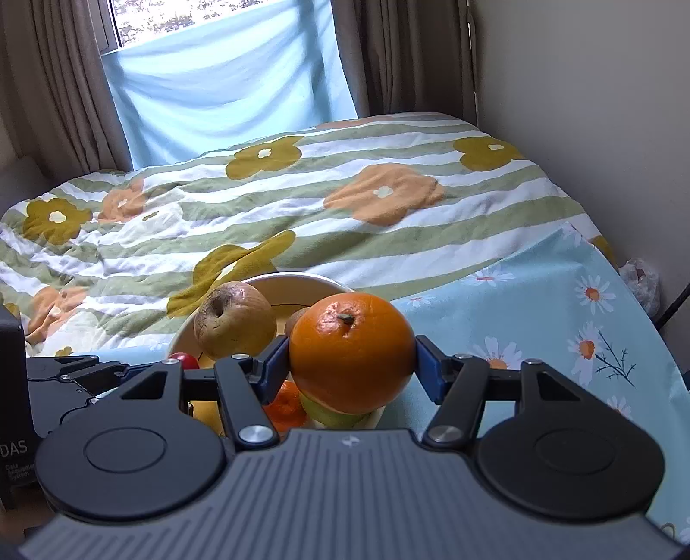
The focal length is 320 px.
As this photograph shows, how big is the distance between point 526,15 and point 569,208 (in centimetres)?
69.3

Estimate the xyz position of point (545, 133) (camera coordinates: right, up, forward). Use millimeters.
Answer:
(654, 435, 859)

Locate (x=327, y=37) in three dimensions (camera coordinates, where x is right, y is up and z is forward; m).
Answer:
(-0.093, 0.999, 1.159)

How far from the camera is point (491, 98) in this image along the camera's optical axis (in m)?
1.093

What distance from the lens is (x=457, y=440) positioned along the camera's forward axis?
2.16 inches

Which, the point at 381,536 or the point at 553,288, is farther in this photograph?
the point at 553,288

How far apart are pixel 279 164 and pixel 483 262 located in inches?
26.79

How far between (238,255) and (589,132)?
38.70 inches

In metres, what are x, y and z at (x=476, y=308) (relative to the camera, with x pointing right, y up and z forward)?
(0.123, -0.042, 0.293)

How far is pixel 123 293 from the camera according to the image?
66.4 cm

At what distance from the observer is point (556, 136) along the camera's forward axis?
80.7 cm

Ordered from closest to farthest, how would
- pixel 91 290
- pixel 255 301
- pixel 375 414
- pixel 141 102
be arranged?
1. pixel 375 414
2. pixel 255 301
3. pixel 91 290
4. pixel 141 102

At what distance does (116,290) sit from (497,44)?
4.873 feet

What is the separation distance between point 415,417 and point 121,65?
1.714m

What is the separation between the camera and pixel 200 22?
99.9 cm

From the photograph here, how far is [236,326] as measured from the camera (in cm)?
23.3

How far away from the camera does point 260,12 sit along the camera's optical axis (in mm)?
1035

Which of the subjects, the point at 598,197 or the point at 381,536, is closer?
the point at 381,536

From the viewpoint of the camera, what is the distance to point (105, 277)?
0.725 m

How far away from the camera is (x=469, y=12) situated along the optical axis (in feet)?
3.044

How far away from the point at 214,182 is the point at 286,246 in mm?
477

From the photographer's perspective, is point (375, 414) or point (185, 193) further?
point (185, 193)

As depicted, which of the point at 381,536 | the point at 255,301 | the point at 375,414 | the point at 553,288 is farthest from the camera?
the point at 553,288
